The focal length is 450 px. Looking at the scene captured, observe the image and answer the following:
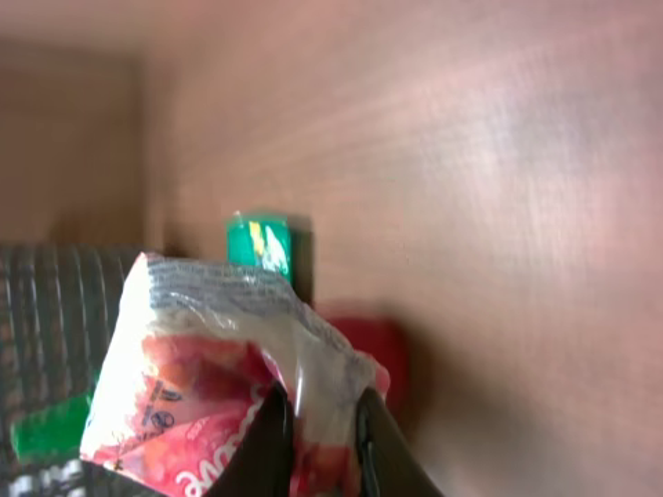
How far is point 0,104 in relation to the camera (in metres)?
0.744

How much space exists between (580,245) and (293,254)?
22.7cm

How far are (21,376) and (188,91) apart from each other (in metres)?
0.375

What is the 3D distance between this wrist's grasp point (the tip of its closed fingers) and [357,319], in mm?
177

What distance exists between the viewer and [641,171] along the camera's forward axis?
5.75 inches

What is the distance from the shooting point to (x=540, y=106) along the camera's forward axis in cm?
17.3

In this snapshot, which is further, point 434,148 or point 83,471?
point 83,471

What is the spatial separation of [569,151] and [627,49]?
0.119 feet

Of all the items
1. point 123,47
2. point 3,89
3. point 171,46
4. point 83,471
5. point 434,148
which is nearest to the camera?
point 434,148

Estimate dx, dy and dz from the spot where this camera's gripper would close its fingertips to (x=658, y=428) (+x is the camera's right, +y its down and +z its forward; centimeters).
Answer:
(10.9, 2.5, 5.3)

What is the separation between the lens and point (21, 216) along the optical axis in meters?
0.773

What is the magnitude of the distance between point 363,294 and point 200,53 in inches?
15.05

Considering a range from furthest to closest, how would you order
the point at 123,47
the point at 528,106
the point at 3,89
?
the point at 123,47 > the point at 3,89 > the point at 528,106

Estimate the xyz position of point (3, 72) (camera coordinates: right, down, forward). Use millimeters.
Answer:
(-553, -297, 742)

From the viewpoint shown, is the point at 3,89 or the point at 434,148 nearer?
the point at 434,148

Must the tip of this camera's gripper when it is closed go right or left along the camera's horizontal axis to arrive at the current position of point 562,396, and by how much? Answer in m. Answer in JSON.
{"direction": "right", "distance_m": 0.092}

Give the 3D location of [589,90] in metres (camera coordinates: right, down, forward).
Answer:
(0.091, -0.056, 0.158)

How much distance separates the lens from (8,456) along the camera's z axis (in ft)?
1.511

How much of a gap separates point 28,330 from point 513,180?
1.626 ft

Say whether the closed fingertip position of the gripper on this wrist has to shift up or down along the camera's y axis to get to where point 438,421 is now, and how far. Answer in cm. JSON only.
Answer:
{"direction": "down", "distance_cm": 5.6}

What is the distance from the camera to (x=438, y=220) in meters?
0.223

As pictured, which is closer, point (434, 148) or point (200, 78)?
point (434, 148)

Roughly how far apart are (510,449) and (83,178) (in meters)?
0.858

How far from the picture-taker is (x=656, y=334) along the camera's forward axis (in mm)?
146

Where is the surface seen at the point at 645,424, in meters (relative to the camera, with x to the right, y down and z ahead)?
(0.106, 0.060, 0.151)

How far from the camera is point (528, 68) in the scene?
0.579 feet

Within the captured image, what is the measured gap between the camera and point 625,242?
0.152 meters
